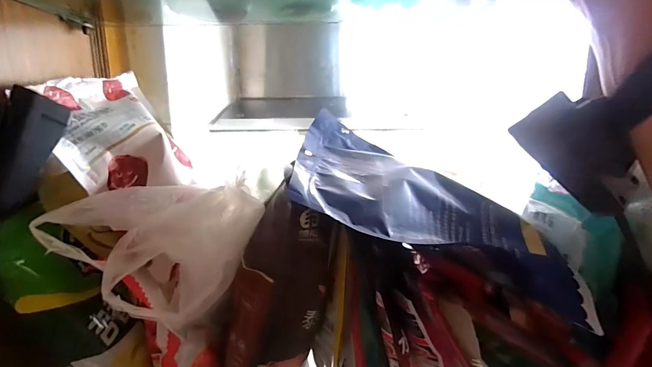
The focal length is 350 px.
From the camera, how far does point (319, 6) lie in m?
0.40

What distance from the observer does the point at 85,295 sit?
34.1 centimetres

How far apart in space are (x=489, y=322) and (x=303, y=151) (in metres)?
0.26

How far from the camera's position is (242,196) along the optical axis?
0.33m

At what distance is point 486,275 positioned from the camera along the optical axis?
341 millimetres

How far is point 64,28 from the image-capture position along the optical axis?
15.94 inches

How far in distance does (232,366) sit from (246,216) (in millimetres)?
155

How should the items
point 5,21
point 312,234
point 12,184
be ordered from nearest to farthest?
point 12,184 < point 312,234 < point 5,21

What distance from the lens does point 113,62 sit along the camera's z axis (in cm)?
48.8

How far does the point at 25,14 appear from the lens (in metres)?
0.36

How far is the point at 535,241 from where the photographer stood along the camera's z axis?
1.125 feet

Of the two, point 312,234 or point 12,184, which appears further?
point 312,234

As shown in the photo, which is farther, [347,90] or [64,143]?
[347,90]

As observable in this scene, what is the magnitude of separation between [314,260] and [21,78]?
1.149 feet

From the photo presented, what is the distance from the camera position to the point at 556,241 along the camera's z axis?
14.50 inches

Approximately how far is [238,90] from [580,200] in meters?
0.85

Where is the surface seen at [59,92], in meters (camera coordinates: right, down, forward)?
(-0.264, -0.090, 0.343)

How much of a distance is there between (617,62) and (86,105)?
44.7 centimetres

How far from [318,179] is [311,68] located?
0.85 meters

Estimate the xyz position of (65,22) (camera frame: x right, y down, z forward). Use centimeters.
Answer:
(-30.4, -18.7, 40.4)

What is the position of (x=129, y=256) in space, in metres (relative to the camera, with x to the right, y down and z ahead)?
(-0.185, 0.068, 0.326)

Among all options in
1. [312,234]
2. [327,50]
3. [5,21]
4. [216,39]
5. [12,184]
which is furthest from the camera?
[327,50]

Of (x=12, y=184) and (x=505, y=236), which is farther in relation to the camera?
(x=505, y=236)
